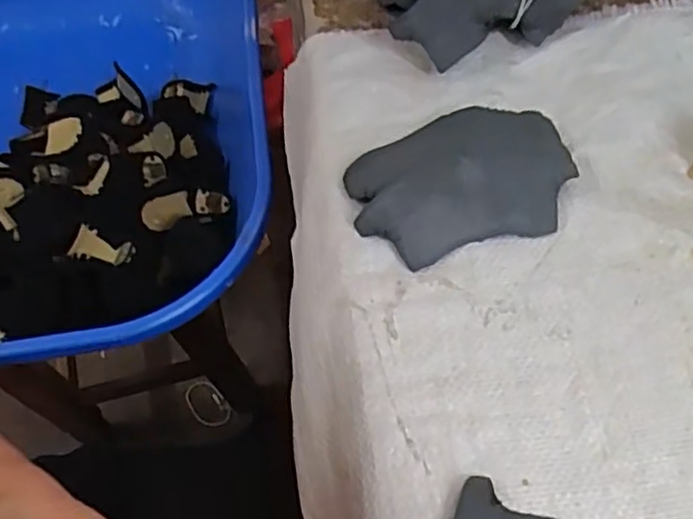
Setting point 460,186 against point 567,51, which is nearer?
point 460,186

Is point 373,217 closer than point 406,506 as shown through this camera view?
No

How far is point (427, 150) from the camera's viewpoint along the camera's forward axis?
0.383 metres

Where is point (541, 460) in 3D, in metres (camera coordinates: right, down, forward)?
(0.089, 0.092, 0.308)

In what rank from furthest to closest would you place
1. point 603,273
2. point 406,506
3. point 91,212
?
point 91,212, point 603,273, point 406,506

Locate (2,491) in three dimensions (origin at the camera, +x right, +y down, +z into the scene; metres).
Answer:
(-0.120, 0.081, 0.233)

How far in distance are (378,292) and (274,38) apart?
0.815 m

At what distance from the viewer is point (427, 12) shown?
0.409 m

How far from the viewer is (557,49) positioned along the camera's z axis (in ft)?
1.453

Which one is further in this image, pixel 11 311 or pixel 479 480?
pixel 11 311

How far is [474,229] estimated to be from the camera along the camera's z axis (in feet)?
1.206

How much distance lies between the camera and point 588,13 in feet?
1.522

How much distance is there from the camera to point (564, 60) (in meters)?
0.439

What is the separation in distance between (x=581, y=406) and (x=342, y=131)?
208mm

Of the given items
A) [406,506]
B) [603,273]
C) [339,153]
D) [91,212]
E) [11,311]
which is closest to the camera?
[406,506]

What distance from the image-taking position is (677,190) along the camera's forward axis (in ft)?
1.274

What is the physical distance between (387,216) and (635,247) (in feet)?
0.443

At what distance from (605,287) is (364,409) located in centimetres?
14.3

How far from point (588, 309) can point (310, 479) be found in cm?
17.1

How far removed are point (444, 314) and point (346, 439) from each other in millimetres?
80

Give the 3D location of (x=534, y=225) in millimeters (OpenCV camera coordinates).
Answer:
(103, -19, 371)

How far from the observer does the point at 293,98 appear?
0.451 meters

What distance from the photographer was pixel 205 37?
0.797 m
